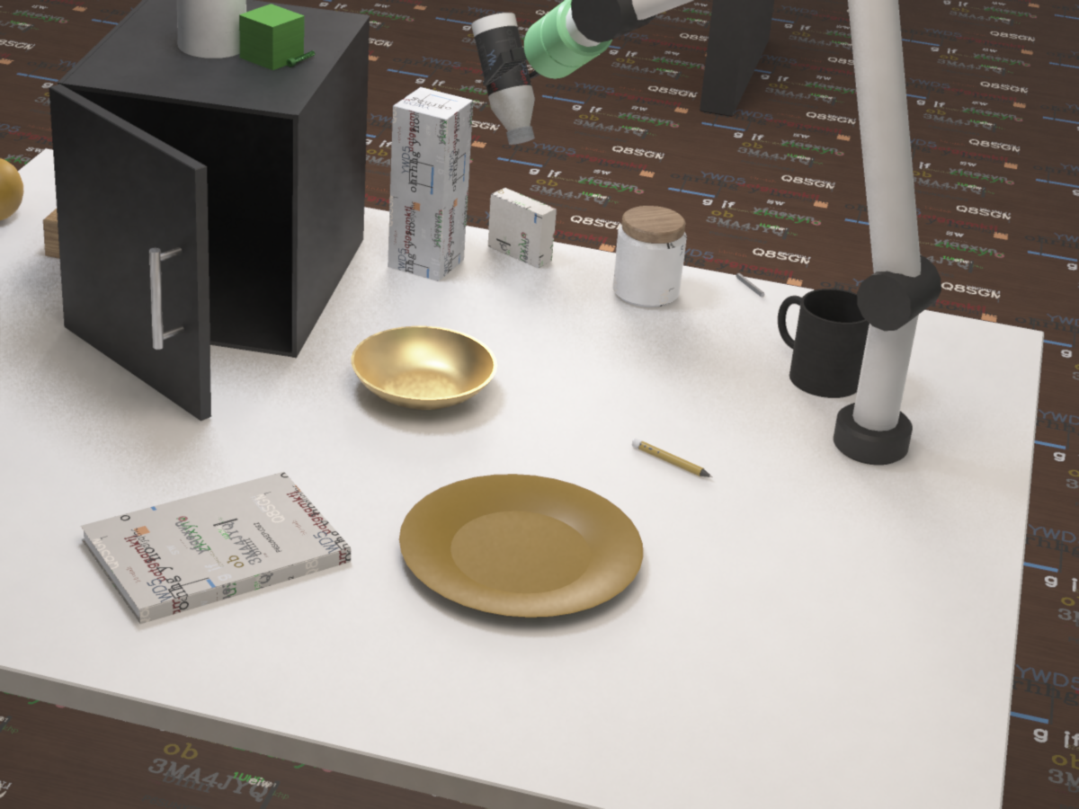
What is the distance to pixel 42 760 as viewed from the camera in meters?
2.661

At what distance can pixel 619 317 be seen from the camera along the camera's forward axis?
2.322m

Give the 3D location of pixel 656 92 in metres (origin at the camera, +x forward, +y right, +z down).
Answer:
(4.862, 0.292, -0.778)

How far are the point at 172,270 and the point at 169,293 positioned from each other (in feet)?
0.100

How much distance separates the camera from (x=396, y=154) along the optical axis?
2309mm

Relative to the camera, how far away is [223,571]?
1.815 metres

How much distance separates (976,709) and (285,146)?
112.8cm

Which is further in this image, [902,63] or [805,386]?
[805,386]

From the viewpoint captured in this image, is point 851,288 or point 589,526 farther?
point 851,288

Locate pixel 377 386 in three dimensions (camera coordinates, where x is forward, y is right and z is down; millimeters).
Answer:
(2131, -177, -19)

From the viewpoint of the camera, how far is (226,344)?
2196 mm

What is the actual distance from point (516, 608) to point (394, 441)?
1.051 feet

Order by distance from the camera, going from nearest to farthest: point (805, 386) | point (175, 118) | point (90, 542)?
point (90, 542)
point (805, 386)
point (175, 118)

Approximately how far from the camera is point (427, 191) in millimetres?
2314

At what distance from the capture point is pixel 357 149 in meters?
2.338

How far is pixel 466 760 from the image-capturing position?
64.67 inches

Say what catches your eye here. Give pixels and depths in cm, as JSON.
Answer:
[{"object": "book", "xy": [213, 546], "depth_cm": 184.7}, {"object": "bottle", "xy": [511, 84], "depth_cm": 220.5}]

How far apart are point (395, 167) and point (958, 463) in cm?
74.4
